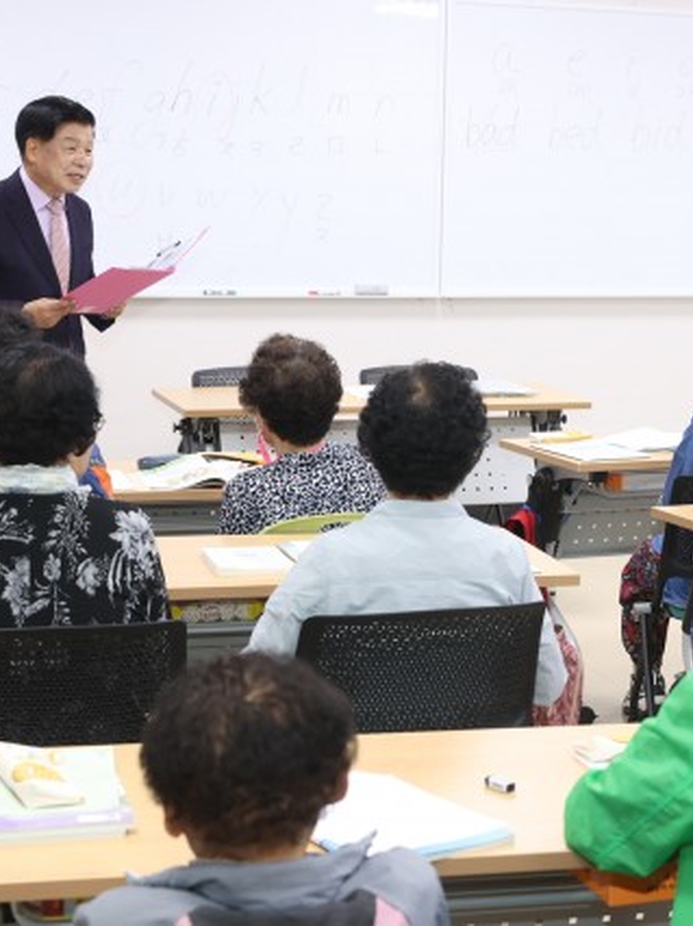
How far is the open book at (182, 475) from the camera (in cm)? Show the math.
Opposite edges: (112, 482), (254, 461)
Actual size ≈ 39.3 cm
Size in the image = √((254 - 112)² + (482 - 461)²) = 144 px
Focal length ≈ 1660 px
Depth = focal length × actual size / size in the image = 1660 × 39.3 / 144 = 453.0 cm
